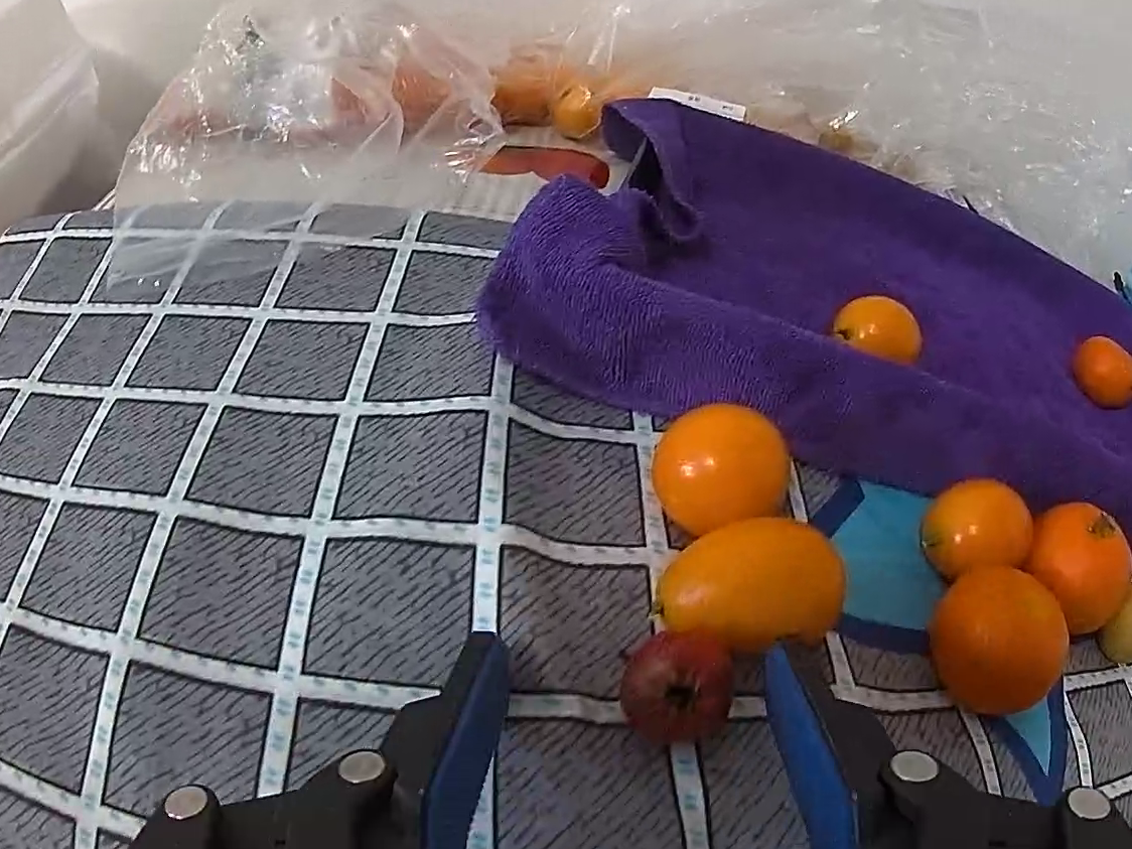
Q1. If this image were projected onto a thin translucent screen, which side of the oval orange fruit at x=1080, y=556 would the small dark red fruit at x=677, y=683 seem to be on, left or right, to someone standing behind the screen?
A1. right

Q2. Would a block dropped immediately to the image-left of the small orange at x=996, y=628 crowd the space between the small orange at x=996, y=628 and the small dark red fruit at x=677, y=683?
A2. yes

